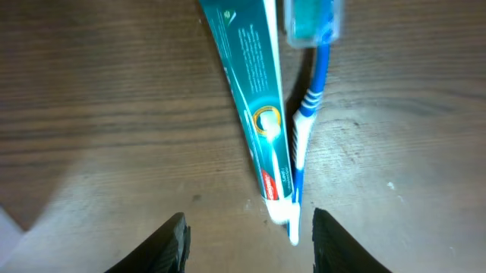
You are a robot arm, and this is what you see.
[INFO] EE vertical move in image to aim at the teal toothpaste tube: up
[INFO] lateral and vertical gripper move to the toothbrush seen at (314, 29): right: 3.2 centimeters, up: 6.9 centimeters
[INFO] approach-axis distance from the jaw tips to the teal toothpaste tube: 4.4 centimeters
[INFO] axial distance tip to the toothbrush seen at (314, 29): 4.6 centimeters
